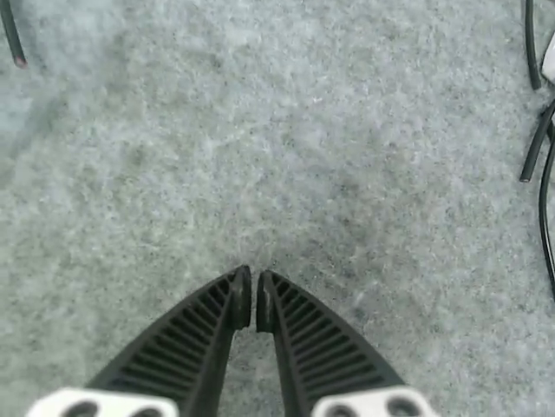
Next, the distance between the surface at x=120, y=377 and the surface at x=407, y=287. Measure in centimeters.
13 cm

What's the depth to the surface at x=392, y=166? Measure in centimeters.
18 cm

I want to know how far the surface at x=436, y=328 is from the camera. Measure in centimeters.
17 cm

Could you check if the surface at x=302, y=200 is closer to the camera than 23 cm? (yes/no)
Yes

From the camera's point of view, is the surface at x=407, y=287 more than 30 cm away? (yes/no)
No

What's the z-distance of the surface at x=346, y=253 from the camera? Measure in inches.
7 in

